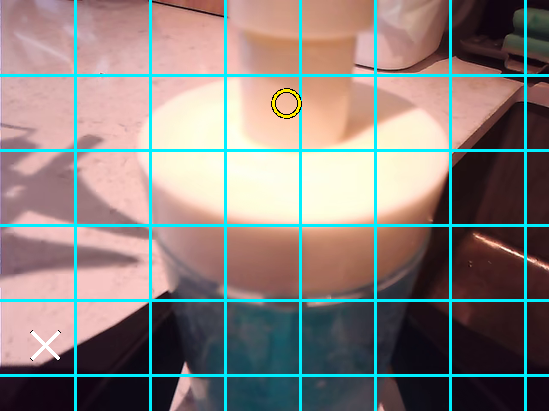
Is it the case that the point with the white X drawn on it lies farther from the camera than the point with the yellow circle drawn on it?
Yes
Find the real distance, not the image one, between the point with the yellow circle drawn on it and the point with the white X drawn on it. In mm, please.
Roughly 163 millimetres
